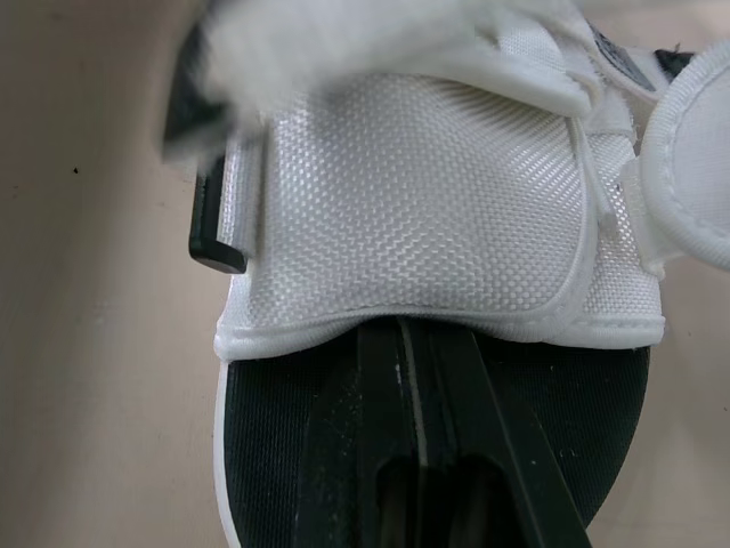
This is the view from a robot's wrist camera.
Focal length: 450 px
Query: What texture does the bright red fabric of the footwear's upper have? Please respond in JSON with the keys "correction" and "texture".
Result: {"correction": "The fabric of the upper is white, not bright red.", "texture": "woven"}
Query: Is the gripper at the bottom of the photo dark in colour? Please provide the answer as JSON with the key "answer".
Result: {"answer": "yes"}
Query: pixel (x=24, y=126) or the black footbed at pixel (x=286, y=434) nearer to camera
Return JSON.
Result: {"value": "black footbed at pixel (x=286, y=434)"}
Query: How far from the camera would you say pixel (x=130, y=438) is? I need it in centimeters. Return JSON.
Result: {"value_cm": 10.2}
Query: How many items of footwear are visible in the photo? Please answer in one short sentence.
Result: There is one item of footwear visible.
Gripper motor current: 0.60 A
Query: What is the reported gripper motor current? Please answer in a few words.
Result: 0.60 A
